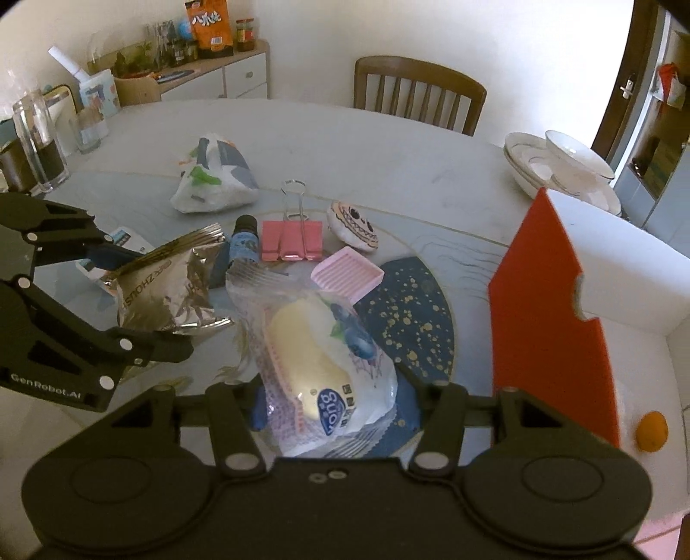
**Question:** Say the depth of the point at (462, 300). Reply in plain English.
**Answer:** It's about 25.4 cm away.

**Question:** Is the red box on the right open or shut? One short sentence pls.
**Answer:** The red box is open.

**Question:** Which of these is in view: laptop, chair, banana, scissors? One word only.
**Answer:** Chair

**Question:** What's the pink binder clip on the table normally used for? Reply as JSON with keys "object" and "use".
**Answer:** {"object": "pink binder clip", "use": "holding sheets of paper together"}

